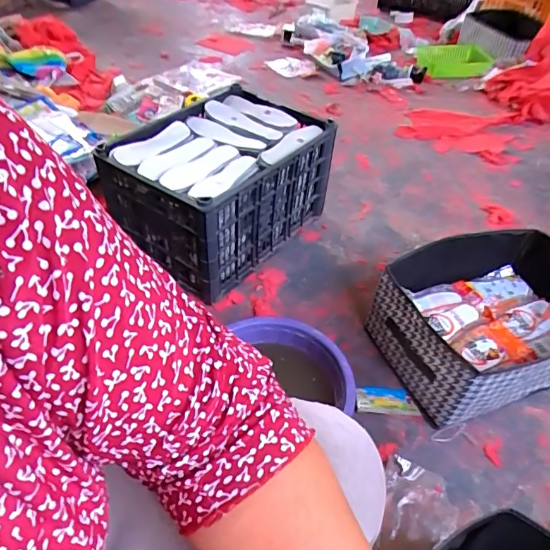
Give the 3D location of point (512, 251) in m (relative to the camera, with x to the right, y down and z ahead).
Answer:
(0.542, -0.053, 1.051)

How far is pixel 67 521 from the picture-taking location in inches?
9.34

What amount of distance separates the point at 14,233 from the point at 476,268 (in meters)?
1.072

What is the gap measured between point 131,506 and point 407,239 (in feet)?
3.698

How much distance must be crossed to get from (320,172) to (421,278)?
1.419 ft

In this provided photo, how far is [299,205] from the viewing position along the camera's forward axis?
1.280 meters

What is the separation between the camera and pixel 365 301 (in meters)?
1.181

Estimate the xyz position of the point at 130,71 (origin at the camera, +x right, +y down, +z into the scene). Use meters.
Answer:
(-0.749, -1.057, 2.389)

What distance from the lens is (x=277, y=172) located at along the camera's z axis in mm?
1093

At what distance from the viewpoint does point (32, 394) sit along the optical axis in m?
0.201

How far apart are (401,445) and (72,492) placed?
721 millimetres

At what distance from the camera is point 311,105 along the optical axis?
211.9cm

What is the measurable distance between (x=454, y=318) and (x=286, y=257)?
1.510 feet

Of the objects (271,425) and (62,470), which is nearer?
(62,470)

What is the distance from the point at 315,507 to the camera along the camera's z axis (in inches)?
10.47

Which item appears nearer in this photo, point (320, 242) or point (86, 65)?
point (320, 242)

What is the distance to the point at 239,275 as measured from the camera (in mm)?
1177

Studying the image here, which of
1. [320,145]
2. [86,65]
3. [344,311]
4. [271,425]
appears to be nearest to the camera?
[271,425]

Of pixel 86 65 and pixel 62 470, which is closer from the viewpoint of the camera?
pixel 62 470

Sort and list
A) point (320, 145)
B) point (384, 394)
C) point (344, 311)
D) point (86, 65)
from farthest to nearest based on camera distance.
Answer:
point (86, 65)
point (320, 145)
point (344, 311)
point (384, 394)

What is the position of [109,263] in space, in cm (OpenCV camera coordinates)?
(-7.7, -0.5, 21.5)

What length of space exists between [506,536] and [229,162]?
919 mm

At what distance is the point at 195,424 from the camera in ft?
0.856
